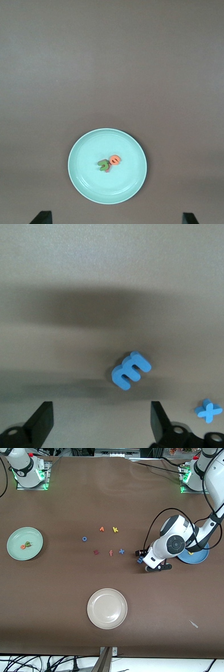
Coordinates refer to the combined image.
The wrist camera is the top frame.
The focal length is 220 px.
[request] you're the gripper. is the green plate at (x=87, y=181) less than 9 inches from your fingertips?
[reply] No
